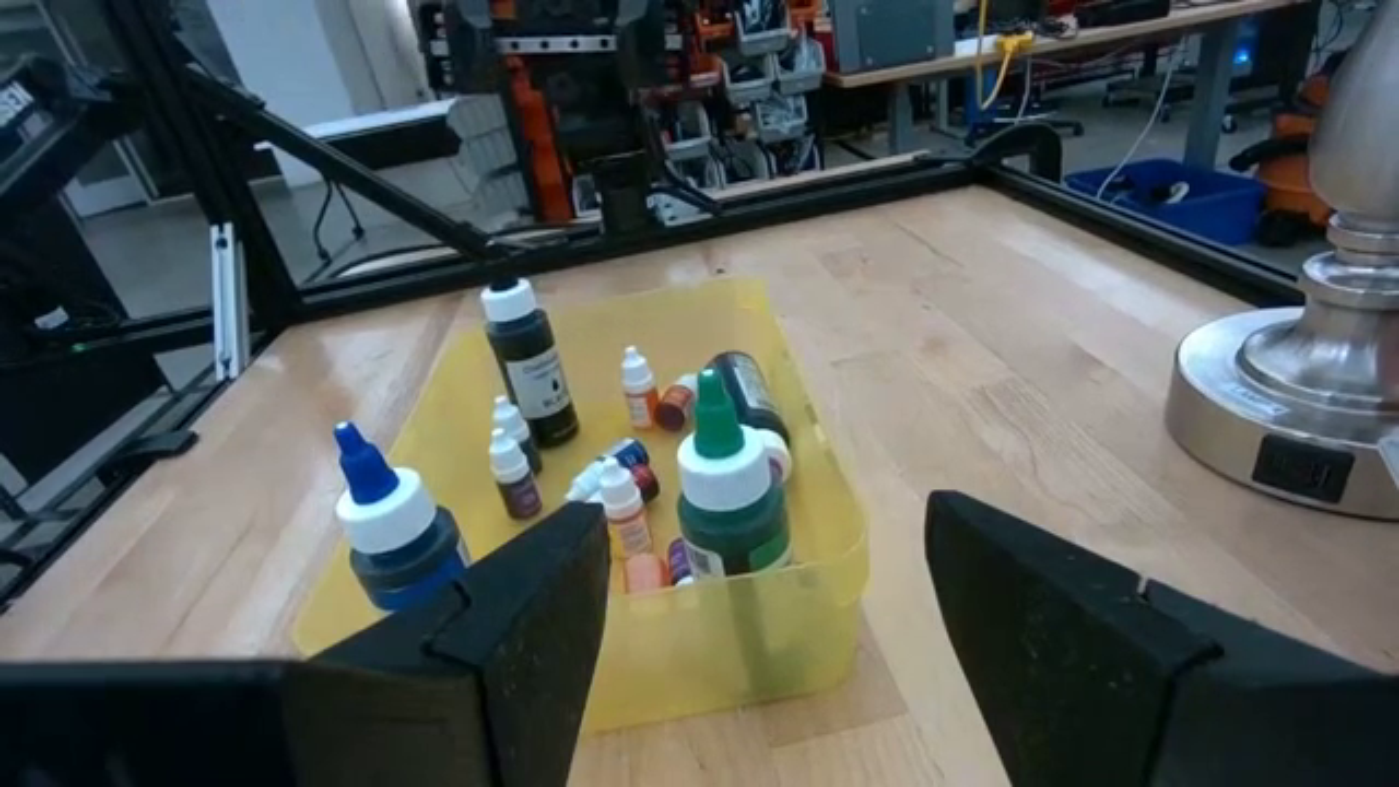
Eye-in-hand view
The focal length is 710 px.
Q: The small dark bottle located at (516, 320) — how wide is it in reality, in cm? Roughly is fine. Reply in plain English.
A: The breadth of the small dark bottle located at (516, 320) is about 3 cm.
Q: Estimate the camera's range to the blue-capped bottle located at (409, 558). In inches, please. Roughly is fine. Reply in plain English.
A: The camera is separated from the blue-capped bottle located at (409, 558) by 8 in.
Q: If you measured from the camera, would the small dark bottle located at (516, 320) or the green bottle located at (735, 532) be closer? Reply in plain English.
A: From the camera's viewpoint, the closer of the small dark bottle located at (516, 320) and the green bottle located at (735, 532) is the green bottle.
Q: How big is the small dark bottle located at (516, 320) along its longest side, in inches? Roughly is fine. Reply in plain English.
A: Based on the photo, the length of the small dark bottle located at (516, 320) is estimated at 4 in.
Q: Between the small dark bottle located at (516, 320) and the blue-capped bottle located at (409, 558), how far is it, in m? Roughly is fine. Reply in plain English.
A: A straight line from the blue-capped bottle located at (409, 558) to the small dark bottle located at (516, 320) would be 0.18 m long.
